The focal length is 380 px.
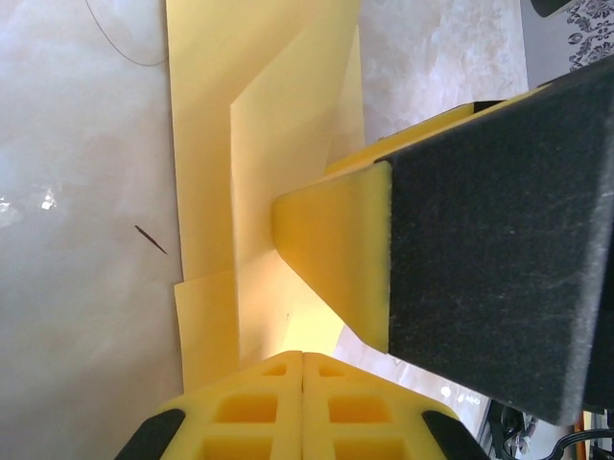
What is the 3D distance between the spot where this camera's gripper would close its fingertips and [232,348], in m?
0.025

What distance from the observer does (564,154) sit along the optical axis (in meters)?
0.042

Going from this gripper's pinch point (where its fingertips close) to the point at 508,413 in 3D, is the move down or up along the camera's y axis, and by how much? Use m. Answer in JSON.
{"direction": "down", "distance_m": 0.123}

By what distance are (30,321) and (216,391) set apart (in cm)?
3.8

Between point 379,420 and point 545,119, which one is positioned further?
point 379,420

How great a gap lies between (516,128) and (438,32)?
231 mm

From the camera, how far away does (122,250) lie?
85 mm

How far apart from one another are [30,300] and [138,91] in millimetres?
51

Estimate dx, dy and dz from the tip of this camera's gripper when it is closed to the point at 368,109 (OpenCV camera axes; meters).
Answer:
(0.030, -0.089, 0.075)

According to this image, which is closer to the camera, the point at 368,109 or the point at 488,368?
the point at 488,368

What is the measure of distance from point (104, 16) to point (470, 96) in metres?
0.269

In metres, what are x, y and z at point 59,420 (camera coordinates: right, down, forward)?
(-0.049, 0.038, 0.075)

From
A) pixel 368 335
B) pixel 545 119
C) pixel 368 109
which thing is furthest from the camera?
pixel 368 109

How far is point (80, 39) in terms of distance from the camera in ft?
0.257

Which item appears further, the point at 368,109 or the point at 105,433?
the point at 368,109

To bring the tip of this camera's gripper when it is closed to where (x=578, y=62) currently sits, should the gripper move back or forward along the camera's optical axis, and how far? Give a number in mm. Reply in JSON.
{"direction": "forward", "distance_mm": 330}

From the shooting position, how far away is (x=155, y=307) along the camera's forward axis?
0.299 ft

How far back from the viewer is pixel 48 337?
7.4 cm

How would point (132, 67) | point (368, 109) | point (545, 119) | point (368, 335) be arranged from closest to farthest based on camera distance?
point (545, 119)
point (368, 335)
point (132, 67)
point (368, 109)

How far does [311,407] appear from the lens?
65 mm

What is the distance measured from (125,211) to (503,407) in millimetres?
347

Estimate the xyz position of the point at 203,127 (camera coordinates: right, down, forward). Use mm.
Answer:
(-26, -28, 101)

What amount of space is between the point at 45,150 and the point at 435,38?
0.229 meters

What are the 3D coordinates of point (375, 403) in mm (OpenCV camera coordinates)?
(14, 32, 71)

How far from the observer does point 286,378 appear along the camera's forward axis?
0.249ft

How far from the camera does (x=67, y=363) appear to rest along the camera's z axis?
0.250ft

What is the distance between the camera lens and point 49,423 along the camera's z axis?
0.074 m
